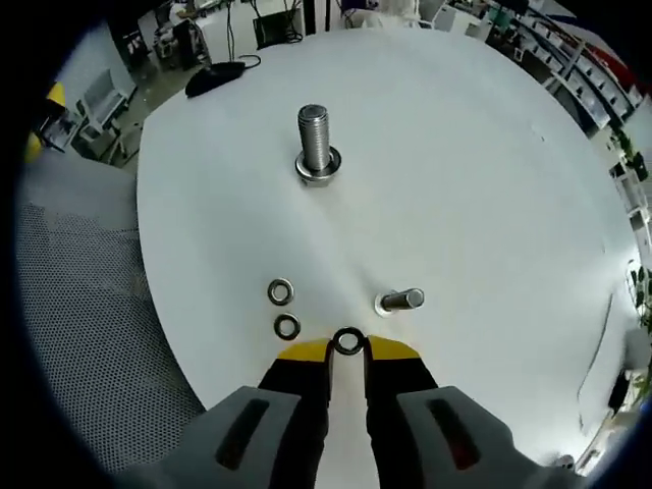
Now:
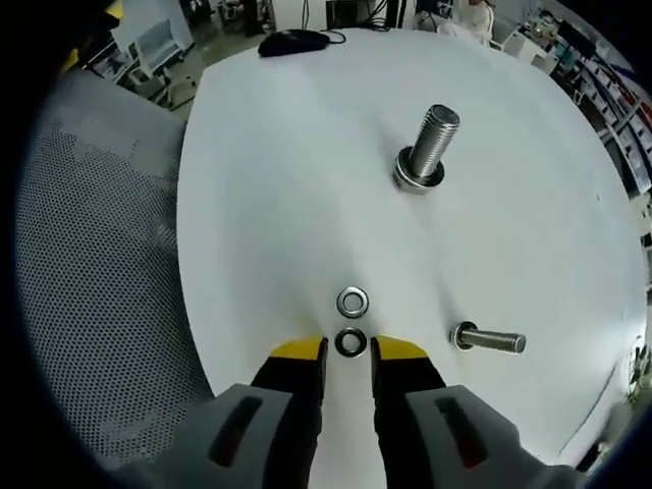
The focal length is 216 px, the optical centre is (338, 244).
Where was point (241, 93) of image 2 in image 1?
[175, 136]
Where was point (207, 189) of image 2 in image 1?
[160, 228]
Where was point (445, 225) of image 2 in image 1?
[353, 206]
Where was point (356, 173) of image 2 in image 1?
[267, 184]
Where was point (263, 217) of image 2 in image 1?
[203, 239]
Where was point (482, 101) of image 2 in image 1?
[392, 80]
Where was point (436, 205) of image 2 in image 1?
[339, 191]
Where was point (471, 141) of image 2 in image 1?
[376, 122]
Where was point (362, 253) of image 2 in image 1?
[280, 249]
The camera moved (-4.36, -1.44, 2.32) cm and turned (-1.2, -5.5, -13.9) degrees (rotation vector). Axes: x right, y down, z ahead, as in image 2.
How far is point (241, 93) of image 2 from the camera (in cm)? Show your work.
Same point in image 1: (175, 136)
Lens distortion: too large to triangulate
Depth ≈ 19.8 cm
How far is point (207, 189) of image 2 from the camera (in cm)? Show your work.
Same point in image 1: (160, 228)
Lens distortion: too large to triangulate
Depth ≈ 15.8 cm
